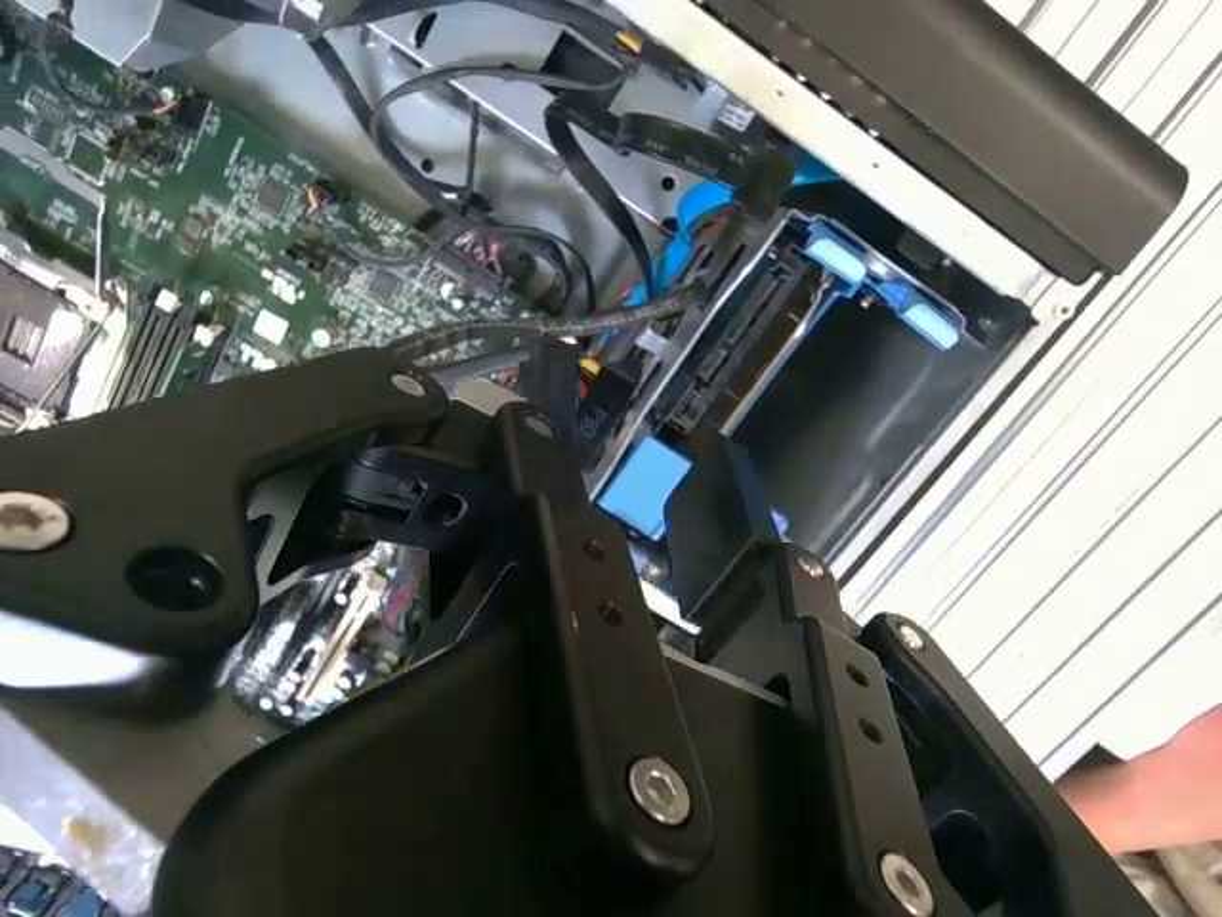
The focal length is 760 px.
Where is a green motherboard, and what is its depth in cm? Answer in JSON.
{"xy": [218, 247], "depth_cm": 33.9}
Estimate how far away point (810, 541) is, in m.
0.240
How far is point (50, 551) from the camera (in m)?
0.061
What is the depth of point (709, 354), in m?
0.218
